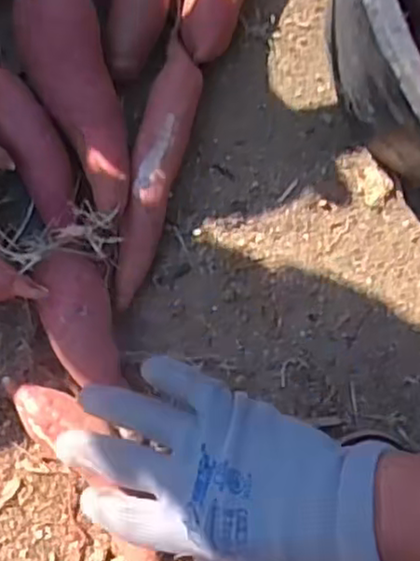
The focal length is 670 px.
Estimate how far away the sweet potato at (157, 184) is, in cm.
40.1
